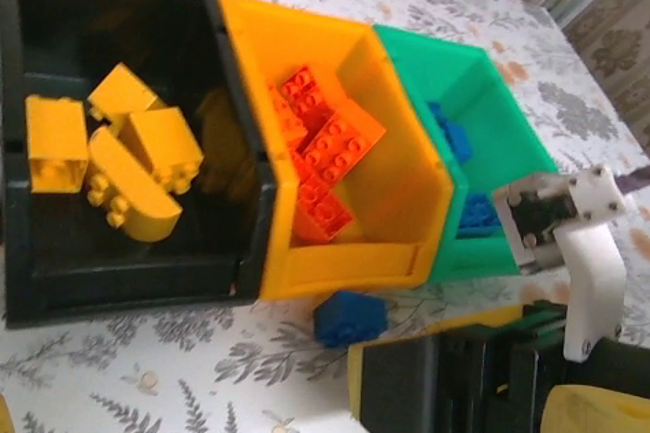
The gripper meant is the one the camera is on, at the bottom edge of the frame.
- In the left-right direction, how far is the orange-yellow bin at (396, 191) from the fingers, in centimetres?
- Right: 8 centimetres
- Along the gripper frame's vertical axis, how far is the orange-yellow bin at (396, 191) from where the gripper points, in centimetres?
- Down: 6 centimetres
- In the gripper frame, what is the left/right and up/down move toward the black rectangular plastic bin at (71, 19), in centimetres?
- Left: 11 centimetres; up: 4 centimetres
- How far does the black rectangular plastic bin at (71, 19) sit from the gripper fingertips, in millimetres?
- 274 millimetres
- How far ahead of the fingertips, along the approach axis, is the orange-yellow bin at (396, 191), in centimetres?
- 25 centimetres
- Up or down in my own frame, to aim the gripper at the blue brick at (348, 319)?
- Down
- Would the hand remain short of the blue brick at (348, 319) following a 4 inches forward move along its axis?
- Yes
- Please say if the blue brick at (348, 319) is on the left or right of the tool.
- Right
